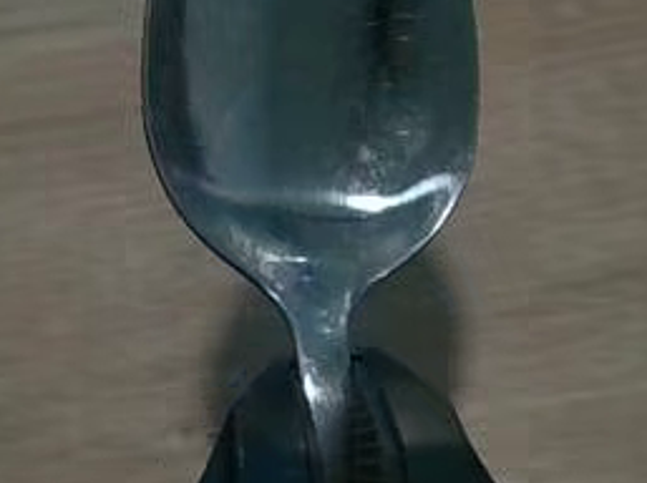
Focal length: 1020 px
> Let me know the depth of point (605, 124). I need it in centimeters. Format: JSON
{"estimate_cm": 16.7}
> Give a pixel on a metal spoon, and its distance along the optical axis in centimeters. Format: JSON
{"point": [315, 116], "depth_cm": 11.3}
